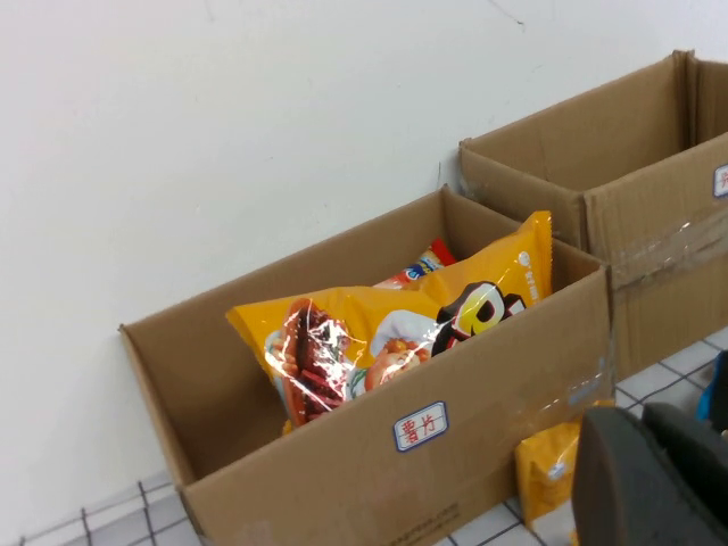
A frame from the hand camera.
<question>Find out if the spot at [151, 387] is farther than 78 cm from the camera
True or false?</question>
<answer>False</answer>
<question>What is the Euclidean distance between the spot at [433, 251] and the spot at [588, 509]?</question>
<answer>Approximately 52.0 cm</answer>
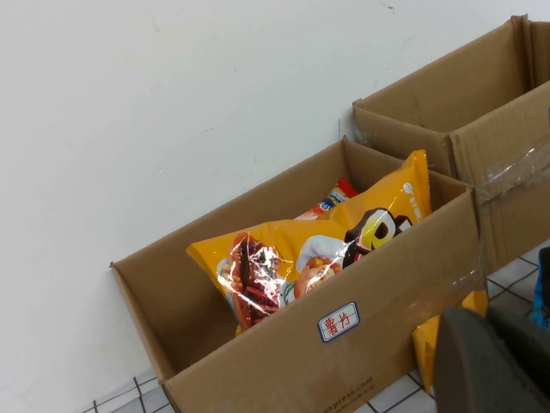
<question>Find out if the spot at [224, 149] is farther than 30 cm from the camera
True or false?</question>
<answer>True</answer>
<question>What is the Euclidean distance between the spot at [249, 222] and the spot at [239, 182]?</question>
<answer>Approximately 4.8 cm</answer>
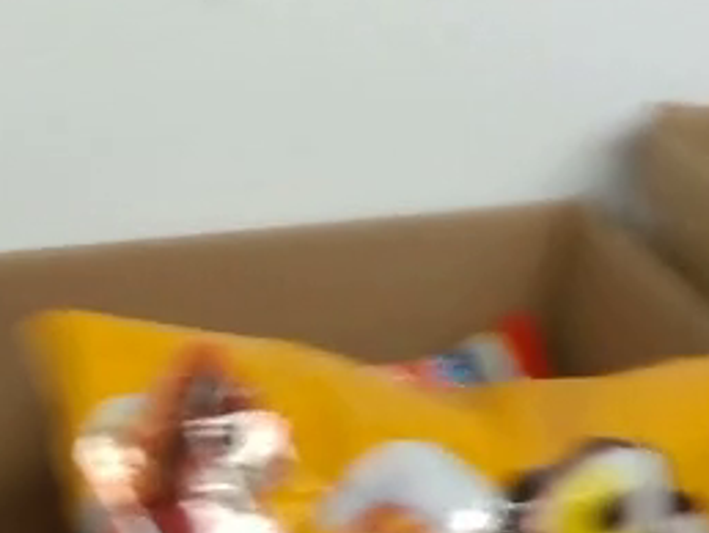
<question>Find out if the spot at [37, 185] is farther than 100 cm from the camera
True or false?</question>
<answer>False</answer>
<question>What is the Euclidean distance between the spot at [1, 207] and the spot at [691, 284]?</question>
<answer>Approximately 24.6 cm</answer>
